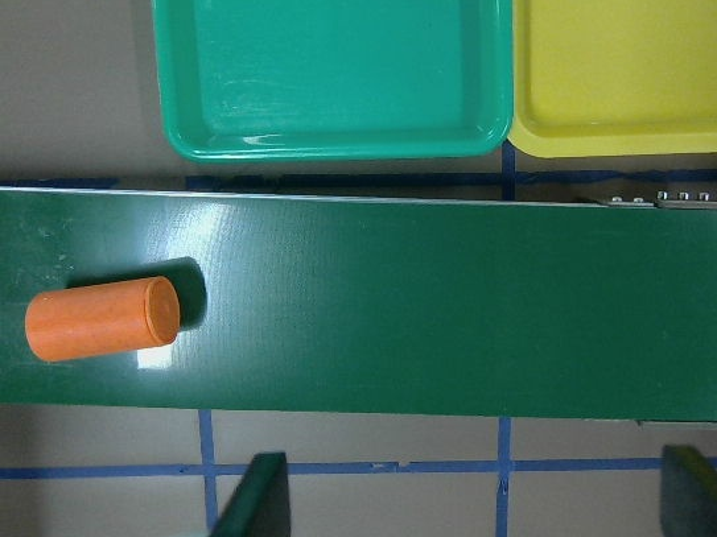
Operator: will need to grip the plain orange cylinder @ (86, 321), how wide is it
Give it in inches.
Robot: Approximately 1.7 inches
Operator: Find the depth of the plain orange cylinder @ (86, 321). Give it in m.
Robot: Approximately 0.388 meters
